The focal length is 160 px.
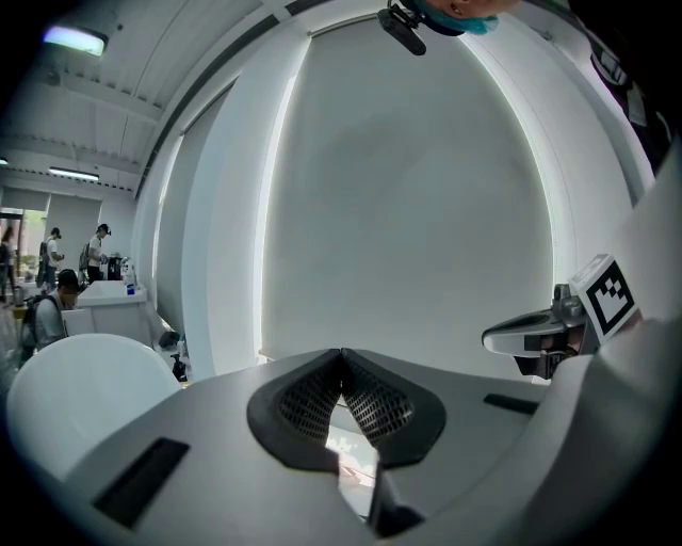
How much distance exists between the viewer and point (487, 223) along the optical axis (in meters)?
0.271

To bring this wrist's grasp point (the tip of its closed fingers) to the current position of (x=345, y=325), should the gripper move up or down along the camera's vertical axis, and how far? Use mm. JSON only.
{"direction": "down", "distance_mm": 75}

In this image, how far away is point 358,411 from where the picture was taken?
3.08 inches

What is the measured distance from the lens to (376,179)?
13.96 inches

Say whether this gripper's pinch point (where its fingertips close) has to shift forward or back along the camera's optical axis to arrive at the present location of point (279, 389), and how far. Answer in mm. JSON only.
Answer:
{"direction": "back", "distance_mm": 54}

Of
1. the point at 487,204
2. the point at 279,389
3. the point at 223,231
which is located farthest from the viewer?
the point at 223,231

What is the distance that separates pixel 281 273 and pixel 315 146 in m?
0.401

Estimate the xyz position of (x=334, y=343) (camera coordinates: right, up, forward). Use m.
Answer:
(-0.022, -0.181, 0.390)

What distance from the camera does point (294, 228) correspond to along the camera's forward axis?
435 millimetres

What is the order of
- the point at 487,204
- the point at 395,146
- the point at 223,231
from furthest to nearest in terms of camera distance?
the point at 223,231, the point at 395,146, the point at 487,204

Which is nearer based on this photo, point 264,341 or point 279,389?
point 279,389

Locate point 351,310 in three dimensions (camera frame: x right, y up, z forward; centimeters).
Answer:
(2.0, -9.0, 37.6)

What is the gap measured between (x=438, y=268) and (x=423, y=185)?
19.0 cm

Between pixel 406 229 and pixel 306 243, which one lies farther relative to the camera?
pixel 306 243

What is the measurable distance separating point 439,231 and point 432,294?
0.135 m

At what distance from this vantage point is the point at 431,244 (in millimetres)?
315

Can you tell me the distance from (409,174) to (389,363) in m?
0.396

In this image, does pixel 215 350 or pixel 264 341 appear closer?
pixel 215 350

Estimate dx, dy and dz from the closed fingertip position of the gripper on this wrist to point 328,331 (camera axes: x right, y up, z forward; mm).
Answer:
(-43, -95, 287)

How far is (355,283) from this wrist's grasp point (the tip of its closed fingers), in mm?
266

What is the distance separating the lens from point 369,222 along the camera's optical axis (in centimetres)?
36.2

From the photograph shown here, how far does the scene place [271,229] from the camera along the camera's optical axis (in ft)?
1.535

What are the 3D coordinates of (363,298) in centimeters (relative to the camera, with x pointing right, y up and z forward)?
(4.9, -5.8, 36.6)

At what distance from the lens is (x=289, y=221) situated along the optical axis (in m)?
0.442

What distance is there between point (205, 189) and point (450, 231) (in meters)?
0.678

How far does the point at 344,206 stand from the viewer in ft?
1.255

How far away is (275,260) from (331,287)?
20.0cm
